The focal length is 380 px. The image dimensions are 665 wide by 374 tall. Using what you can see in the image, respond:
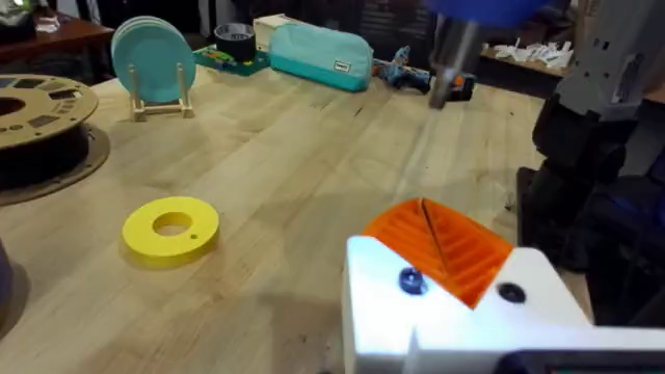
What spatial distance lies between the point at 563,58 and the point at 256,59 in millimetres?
1381

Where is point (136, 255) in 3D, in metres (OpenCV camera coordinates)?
(-0.178, 0.059, 0.349)

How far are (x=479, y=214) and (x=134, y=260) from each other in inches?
15.53

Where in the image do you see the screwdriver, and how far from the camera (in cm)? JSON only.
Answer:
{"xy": [462, 36], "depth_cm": 8.9}

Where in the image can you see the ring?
(171, 228)

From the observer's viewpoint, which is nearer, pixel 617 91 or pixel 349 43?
pixel 617 91

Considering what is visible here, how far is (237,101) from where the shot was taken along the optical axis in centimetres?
66.9

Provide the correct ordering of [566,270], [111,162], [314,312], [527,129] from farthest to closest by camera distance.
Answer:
[527,129] → [111,162] → [566,270] → [314,312]

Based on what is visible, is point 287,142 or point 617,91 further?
point 287,142

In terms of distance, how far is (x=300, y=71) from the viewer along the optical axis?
793 millimetres

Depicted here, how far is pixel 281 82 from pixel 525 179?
19.13 inches

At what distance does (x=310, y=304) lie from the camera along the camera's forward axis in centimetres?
33.7

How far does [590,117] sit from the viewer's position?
38.5 cm

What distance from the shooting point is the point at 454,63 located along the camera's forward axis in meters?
0.094

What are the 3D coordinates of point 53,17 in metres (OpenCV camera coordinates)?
(-0.909, -0.572, 1.245)

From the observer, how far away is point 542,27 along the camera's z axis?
1.612 meters

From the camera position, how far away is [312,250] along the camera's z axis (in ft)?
1.285

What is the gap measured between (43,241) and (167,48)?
0.346 meters

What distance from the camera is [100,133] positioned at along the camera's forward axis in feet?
1.720
